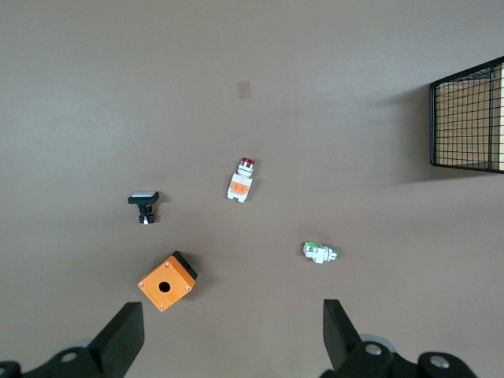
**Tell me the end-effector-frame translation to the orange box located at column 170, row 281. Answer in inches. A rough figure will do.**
6 left, then 5 down, then 15 forward

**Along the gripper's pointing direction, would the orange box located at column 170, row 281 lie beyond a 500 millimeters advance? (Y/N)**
N

